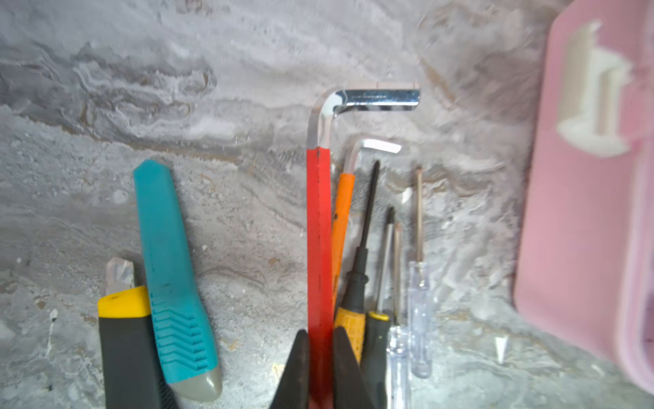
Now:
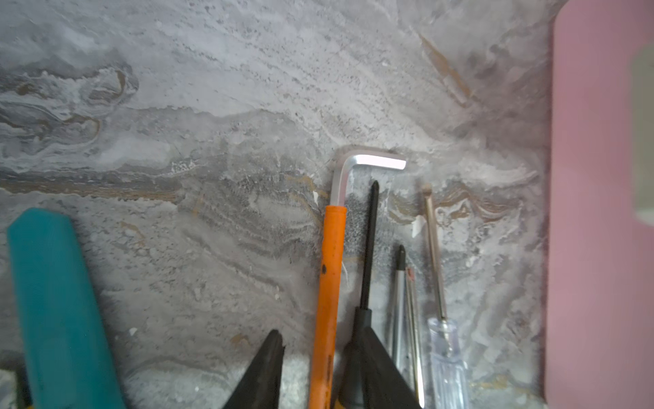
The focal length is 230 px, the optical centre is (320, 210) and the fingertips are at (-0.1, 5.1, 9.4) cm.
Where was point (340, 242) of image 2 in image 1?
[348, 199]
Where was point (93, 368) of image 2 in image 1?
[182, 264]
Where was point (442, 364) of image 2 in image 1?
[416, 293]
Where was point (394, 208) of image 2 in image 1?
[390, 181]
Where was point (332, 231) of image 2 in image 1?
[343, 190]
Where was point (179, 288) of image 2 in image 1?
[236, 222]
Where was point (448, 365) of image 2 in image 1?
[420, 292]
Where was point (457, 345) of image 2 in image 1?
[429, 281]
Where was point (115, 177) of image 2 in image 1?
[198, 144]
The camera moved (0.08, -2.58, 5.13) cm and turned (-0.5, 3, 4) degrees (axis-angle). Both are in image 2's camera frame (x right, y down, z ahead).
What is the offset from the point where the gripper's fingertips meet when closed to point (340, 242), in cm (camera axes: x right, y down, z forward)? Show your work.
Same point in image 1: (348, 199)
Lens distortion: small
Corrected for the turn = (348, 199) rotated by (0.5, -3, -4) degrees = (335, 196)
Disparity in y = 196 - 242 = -46 px
Pixels from centre = 196 - 210 = -14 px
Depth = (focal length * move down - pixels from centre * move ahead) / disparity = (230 * (-2.58) - (-14) * 5.13) / (-46) = (-593.4 - (-71.82)) / (-46) = -521.58 / (-46) = 11.3 cm
Right of the camera = (x - centre x) * depth / focal length = (340 - 320) * 11.3 / 230 = 1.0 cm
Down from the camera = (y - centre y) * depth / focal length = (242 - 210) * 11.3 / 230 = 1.6 cm
Offset = (right, down, depth) - fingertips = (1.0, 1.6, 11.3) - (-0.1, 5.1, 9.4) = (1.1, -3.5, 1.9) cm
Between the fingers? no
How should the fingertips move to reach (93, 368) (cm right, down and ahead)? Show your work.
Same point in image 1: (182, 264)
Lens distortion: small
Corrected for the turn = (182, 264) rotated by (0.5, -3, -4) degrees = (170, 274)
Disparity in y = 274 - 368 = -94 px
Pixels from centre = 274 - 210 = 64 px
Depth = (focal length * move down - pixels from centre * move ahead) / disparity = (230 * (-2.58) - 64 * 5.13) / (-94) = (-593.4 - 328.32) / (-94) = -921.72 / (-94) = 9.8 cm
Right of the camera: about -9.7 cm
Down from the camera: about 6.3 cm
Offset = (right, down, depth) - fingertips = (-9.7, 6.3, 9.8) - (-0.1, 5.1, 9.4) = (-9.6, 1.2, 0.4) cm
Between the fingers? no
